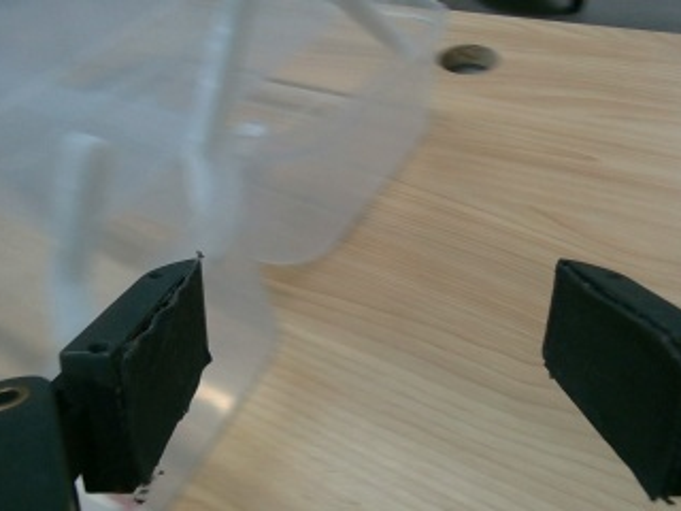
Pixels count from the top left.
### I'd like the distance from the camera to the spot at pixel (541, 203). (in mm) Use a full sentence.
From the lens, the spot at pixel (541, 203) is about 275 mm away.

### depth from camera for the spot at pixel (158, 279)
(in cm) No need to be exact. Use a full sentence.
The distance from the camera to the spot at pixel (158, 279) is 8 cm.

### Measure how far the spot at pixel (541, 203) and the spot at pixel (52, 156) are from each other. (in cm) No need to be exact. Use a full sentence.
The straight-line distance between the spot at pixel (541, 203) and the spot at pixel (52, 156) is 36 cm.

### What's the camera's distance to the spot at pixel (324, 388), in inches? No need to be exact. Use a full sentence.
Relative to the camera, the spot at pixel (324, 388) sits at a depth of 8 in.

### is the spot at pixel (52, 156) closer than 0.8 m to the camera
Yep.

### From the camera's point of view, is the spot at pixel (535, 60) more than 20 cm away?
Yep.

